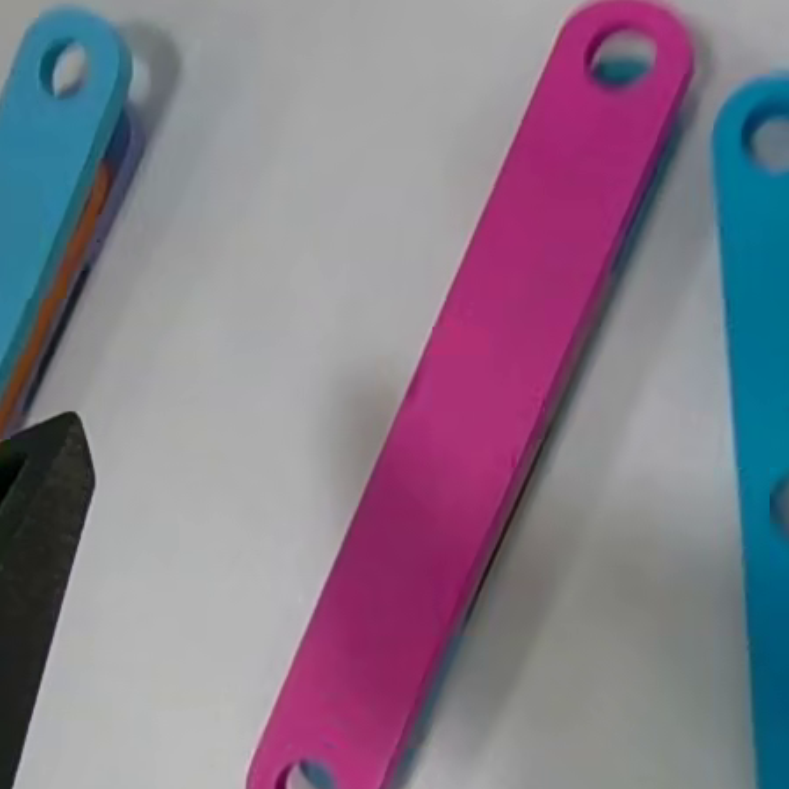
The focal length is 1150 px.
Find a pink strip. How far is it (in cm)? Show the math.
Position in the image: (470, 431)
Edge pixels: (404, 397), (538, 454)
Span in the image = sqrt((538 - 404)^2 + (454 - 397)^2) = 146 px
True span: about 2.1 cm
Distance = focal length * true span / span in the image = 1150 * 2.1 / 146 = 16.5 cm
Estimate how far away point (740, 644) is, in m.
0.16
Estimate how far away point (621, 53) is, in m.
0.17
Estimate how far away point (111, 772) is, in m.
0.18
